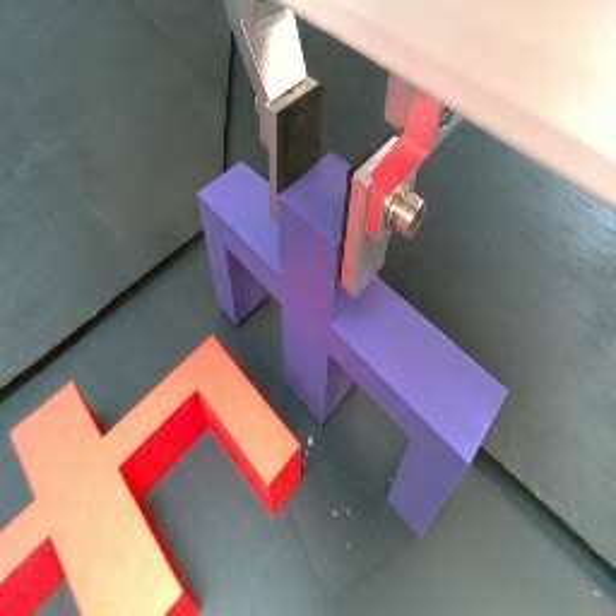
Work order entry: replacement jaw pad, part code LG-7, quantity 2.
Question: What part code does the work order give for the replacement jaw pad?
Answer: The part code is LG-7.

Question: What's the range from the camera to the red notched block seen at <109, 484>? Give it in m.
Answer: 0.162

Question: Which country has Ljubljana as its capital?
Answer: Slovenia

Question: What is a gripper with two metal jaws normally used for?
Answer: Grasping and holding objects

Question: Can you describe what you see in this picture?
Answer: A metal gripper is holding a purple branched block upright on a dark surface, with a similar red-orange block lying nearby.

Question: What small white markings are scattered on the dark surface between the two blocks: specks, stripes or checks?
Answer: Specks

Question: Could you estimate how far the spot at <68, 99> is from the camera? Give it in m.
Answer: 0.231

